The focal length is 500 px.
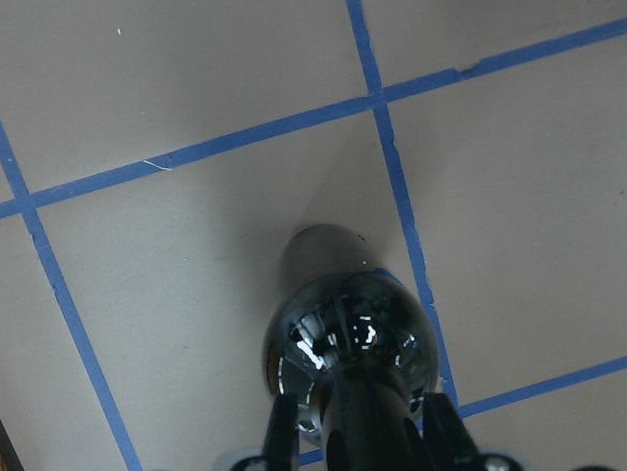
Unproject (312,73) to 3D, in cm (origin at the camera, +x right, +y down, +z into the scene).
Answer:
(0.0, -10.5, 32.6)

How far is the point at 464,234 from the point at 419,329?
0.174 meters

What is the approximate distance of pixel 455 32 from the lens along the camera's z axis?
0.325 m

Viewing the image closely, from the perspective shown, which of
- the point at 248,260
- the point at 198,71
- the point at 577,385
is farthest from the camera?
the point at 577,385

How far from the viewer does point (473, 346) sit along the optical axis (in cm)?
36.7

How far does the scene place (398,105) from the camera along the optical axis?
33.2cm

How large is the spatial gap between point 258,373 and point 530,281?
8.22 inches

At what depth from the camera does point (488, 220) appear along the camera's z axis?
349 millimetres

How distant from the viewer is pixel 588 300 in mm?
364

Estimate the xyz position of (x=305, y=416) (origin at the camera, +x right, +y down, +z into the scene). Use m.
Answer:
(-0.003, 0.066, 0.180)

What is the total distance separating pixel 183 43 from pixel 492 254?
252mm

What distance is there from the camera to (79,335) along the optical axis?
35.2 cm

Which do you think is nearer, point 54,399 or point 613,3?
point 613,3

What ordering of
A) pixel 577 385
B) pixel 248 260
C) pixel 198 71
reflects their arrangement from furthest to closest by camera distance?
pixel 577 385, pixel 248 260, pixel 198 71

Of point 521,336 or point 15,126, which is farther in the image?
point 521,336

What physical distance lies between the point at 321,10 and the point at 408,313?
0.708 ft

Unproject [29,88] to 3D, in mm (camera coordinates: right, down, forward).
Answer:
(-180, -93, 321)

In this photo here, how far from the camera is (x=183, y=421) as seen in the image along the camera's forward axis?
368mm

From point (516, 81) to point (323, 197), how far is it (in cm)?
15.0

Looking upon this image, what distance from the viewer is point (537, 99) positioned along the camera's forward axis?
1.100ft

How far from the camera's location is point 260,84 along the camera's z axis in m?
0.326

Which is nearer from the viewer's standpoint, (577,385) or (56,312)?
(56,312)

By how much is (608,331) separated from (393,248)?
177mm
